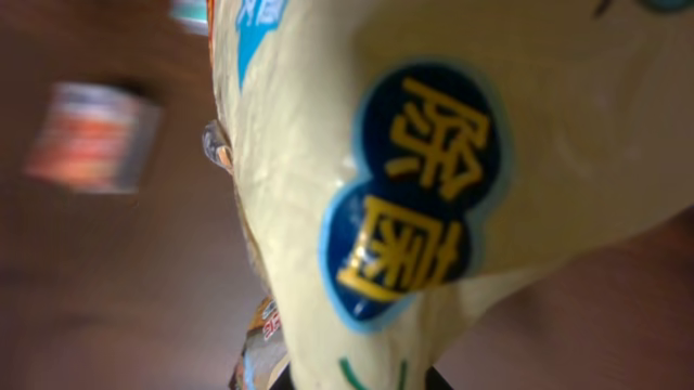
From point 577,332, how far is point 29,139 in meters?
0.44

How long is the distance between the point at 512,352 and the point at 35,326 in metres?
0.37

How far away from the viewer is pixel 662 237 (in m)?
0.21

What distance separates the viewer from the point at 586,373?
0.21 m

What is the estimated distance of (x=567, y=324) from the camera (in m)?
0.21

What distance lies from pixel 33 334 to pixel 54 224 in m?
0.09

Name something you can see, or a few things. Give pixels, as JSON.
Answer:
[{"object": "snack bag", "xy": [435, 185]}]

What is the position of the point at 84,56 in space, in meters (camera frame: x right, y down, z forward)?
(-0.217, -0.114, 0.291)

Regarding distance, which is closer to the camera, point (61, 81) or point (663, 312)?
point (663, 312)

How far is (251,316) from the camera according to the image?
0.828 ft

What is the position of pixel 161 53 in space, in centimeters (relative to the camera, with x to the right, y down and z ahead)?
(-14.5, -11.1, 27.7)

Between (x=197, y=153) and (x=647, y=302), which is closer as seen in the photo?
(x=647, y=302)

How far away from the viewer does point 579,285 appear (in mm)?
214

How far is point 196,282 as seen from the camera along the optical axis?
0.26m

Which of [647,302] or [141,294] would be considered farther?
[141,294]

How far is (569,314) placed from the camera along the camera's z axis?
0.703ft

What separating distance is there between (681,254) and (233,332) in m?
0.29

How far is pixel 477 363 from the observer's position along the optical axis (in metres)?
0.22
